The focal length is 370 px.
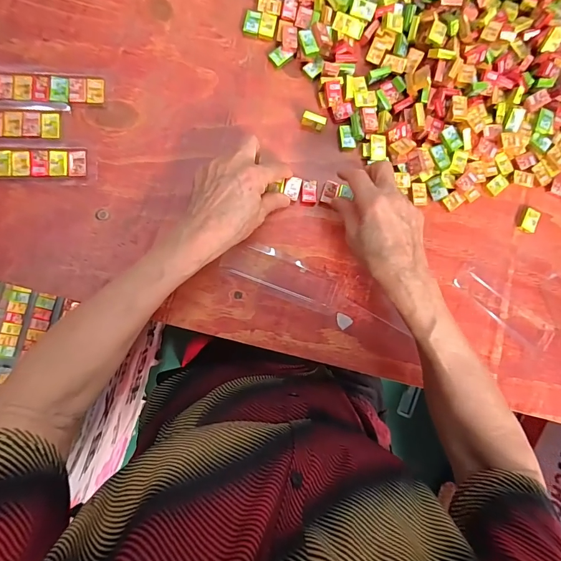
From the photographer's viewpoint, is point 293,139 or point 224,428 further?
point 293,139

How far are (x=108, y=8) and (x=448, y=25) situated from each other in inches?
14.58

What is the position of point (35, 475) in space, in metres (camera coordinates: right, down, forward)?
(-0.154, 0.123, 0.235)

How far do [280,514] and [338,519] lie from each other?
43 millimetres

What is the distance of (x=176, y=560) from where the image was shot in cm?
21.1

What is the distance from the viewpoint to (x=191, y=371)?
45.4 cm

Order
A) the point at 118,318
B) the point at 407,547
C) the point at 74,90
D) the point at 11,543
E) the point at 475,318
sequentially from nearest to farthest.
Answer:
the point at 11,543 → the point at 407,547 → the point at 118,318 → the point at 74,90 → the point at 475,318

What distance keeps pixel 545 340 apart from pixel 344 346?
0.239 meters

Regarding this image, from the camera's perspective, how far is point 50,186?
37.2 centimetres

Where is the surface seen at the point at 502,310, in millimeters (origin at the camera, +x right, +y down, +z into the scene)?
(256, 34, 427)

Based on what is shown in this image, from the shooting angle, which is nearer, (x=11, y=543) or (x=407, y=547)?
(x=11, y=543)

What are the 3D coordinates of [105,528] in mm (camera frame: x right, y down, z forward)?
(-115, 162, 244)

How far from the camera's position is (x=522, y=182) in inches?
17.07

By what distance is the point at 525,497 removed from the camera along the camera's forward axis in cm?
27.8

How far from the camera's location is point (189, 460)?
0.908ft

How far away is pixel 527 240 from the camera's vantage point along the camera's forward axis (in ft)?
1.432

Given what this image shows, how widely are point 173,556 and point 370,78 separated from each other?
1.519 ft

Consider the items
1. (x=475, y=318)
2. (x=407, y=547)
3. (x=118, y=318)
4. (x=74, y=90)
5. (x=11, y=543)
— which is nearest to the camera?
(x=11, y=543)

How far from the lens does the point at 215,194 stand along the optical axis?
33.2cm

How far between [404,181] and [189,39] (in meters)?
0.281

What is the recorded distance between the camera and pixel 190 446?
29.4cm

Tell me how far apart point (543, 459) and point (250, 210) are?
94.8 centimetres

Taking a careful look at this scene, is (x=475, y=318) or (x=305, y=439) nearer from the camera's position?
(x=305, y=439)
